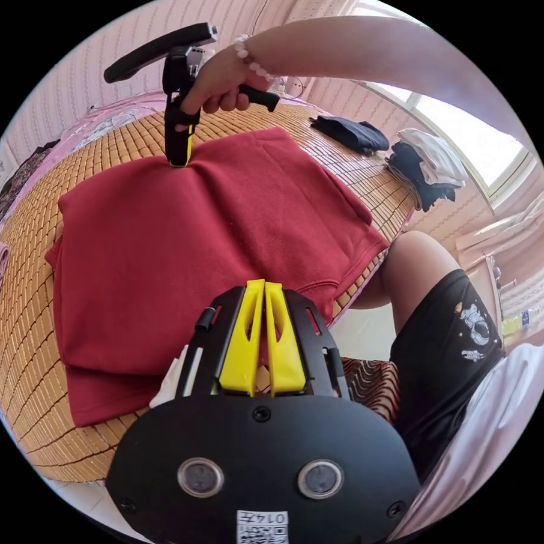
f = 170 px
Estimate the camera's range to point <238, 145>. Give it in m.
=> That's 0.22 meters.
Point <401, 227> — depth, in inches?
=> Approximately 14 inches.
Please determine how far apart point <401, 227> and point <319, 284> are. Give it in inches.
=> ~15 inches
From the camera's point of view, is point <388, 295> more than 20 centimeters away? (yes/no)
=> yes
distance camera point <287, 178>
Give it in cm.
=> It's 23 centimeters away.
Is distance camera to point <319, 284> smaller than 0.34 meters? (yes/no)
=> yes
